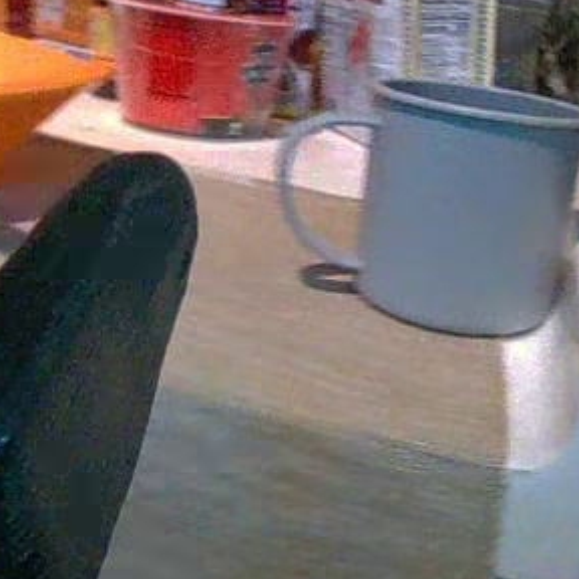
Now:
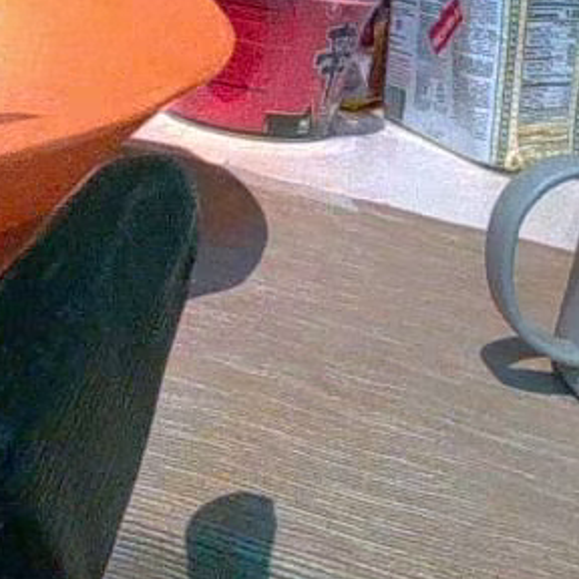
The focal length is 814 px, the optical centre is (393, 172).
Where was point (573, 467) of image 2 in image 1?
[327, 329]
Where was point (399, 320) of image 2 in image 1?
[244, 250]
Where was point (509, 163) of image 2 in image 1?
hidden
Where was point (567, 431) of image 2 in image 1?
[337, 311]
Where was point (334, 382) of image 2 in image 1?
hidden
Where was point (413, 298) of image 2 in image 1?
[265, 239]
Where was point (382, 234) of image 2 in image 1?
[266, 201]
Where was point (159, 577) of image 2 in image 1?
hidden
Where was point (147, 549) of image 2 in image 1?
hidden
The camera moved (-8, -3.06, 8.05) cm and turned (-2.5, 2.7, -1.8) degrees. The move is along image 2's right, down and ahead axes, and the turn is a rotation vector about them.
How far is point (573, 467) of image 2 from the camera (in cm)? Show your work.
Match in image 1: (327, 329)
Lens distortion: small
Without the rotation = (327, 329) rotated by (2.5, -2.7, 1.8) degrees = (285, 290)
Parallax in x = 285 − 573 = -288 px
Pixels from centre = 285 − 393 = -108 px
Depth = (focal length × move right − pixels from centre × move ahead) ÷ parallax = (814 × (-8) − (-108) × 8.05) ÷ (-288) = (-6512 − (-869.4)) ÷ (-288) = -5642.6 ÷ (-288) = 19.6 cm
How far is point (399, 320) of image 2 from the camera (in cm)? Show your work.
Match in image 1: (244, 250)
Lens distortion: small
Without the rotation = (244, 250) rotated by (2.5, -2.7, 1.8) degrees = (203, 210)
Parallax in x = 203 − 399 = -196 px
Pixels from centre = 203 − 393 = -190 px
Depth = (focal length × move right − pixels from centre × move ahead) ÷ parallax = (814 × (-8) − (-190) × 8.05) ÷ (-196) = (-6512 − (-1529.5)) ÷ (-196) = -4982.5 ÷ (-196) = 25.4 cm
